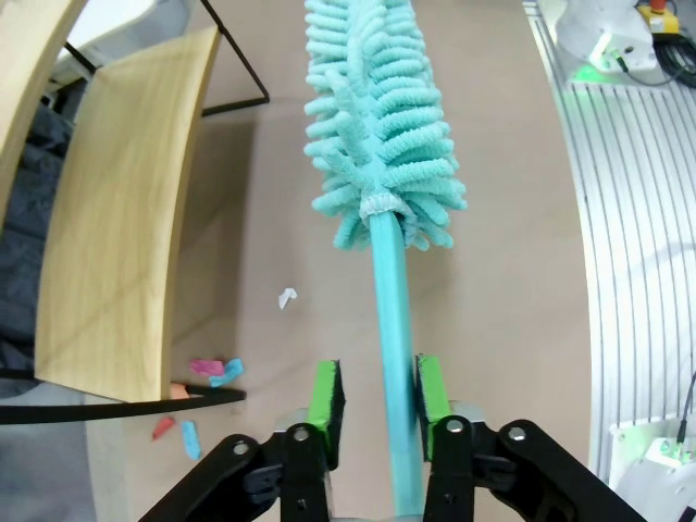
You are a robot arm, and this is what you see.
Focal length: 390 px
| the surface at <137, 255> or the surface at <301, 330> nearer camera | the surface at <137, 255> |
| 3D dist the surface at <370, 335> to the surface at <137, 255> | 10.0 inches |
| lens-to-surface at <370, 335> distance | 16.8 inches |
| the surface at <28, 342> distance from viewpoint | 17.8 inches |
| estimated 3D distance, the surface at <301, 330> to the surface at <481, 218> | 9.5 inches |
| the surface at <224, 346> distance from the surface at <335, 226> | 7.8 inches |
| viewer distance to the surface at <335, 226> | 18.2 inches |
